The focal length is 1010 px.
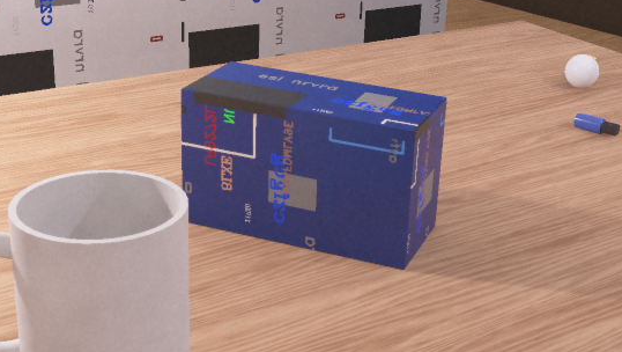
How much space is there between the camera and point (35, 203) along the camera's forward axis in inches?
16.74

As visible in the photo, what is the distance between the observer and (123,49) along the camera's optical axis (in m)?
0.979

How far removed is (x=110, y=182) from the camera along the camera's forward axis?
442 millimetres

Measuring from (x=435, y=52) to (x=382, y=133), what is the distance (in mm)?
440

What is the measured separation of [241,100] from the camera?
21.69 inches

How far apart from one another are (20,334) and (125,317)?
2.01 inches

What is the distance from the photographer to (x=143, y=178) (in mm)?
438

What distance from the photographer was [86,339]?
0.395 meters

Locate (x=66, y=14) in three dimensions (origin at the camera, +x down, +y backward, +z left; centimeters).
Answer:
(-14.7, -93.5, 22.3)

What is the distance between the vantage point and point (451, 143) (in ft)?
2.397

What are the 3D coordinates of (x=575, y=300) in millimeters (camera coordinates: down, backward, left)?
(66, -525, -139)

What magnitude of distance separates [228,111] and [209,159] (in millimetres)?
32

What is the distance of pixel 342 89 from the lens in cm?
57.2

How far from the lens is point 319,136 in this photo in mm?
540

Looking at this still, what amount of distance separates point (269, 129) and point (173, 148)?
0.166m

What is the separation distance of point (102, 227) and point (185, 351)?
2.65 inches

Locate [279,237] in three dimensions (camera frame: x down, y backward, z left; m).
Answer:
(0.035, -0.573, 0.018)
